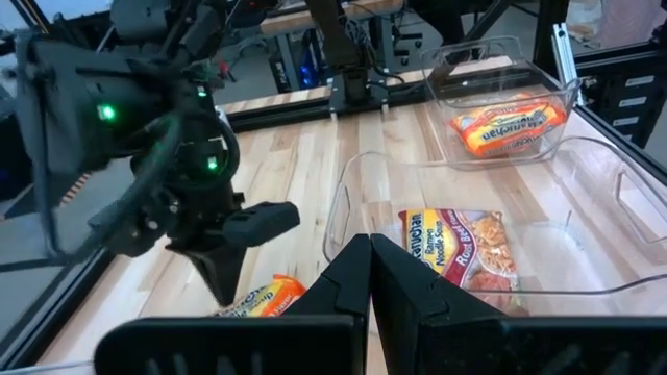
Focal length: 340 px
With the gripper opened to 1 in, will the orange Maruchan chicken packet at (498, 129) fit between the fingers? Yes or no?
No.
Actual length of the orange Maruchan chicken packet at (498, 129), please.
I make the orange Maruchan chicken packet at (498, 129) about 6.0 in.
